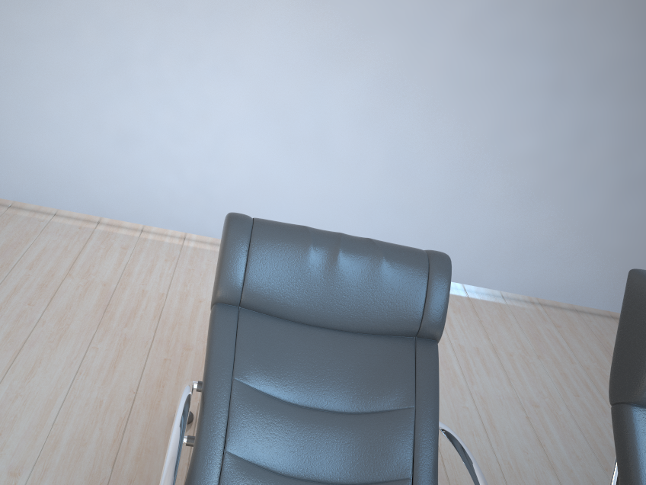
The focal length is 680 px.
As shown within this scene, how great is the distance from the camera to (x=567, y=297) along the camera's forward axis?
14.1ft

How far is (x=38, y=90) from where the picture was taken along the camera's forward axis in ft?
11.7

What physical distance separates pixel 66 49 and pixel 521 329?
293 centimetres

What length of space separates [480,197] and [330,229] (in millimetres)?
897

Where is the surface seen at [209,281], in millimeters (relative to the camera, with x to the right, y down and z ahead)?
(-608, 205, 3601)

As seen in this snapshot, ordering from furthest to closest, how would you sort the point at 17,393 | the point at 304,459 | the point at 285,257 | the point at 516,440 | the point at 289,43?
the point at 289,43, the point at 516,440, the point at 17,393, the point at 285,257, the point at 304,459

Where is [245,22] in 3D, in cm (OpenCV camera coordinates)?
(-40, -114, 346)

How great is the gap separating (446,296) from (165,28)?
2202mm

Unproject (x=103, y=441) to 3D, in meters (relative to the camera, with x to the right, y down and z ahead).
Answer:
(-0.78, 0.71, 2.42)

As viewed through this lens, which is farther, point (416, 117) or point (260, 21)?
point (416, 117)

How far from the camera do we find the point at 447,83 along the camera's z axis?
3.66 metres

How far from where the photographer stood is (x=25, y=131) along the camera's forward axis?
3.65m

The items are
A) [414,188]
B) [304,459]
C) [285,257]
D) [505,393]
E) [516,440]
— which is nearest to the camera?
[304,459]

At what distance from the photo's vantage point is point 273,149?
148 inches

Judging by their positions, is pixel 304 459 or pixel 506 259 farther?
pixel 506 259

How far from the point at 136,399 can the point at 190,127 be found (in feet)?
5.32

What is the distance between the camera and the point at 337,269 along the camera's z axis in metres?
2.08

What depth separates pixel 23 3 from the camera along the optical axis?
336 cm

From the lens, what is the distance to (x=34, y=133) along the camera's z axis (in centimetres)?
365

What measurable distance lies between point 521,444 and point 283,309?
1.50 metres

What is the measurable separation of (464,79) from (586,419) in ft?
6.01

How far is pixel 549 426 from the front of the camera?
3.14 m

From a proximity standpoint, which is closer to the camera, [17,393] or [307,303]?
[307,303]
